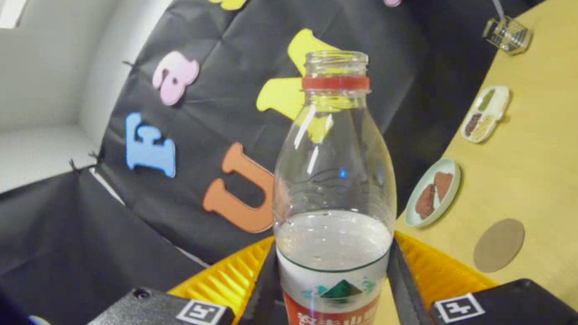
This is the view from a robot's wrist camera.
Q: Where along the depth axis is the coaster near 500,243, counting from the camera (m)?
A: 0.287 metres
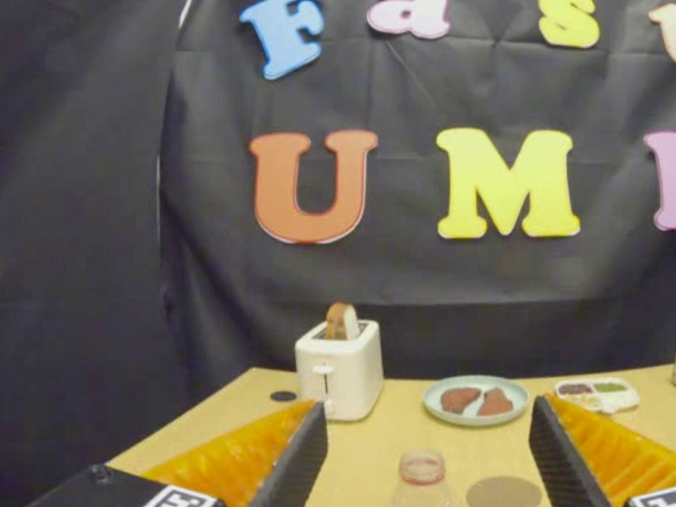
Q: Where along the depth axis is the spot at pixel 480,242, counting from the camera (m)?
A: 0.921 metres
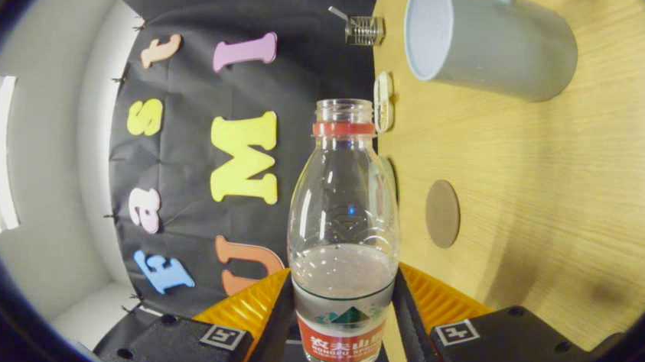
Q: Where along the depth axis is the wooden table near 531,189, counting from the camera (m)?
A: 0.139 metres
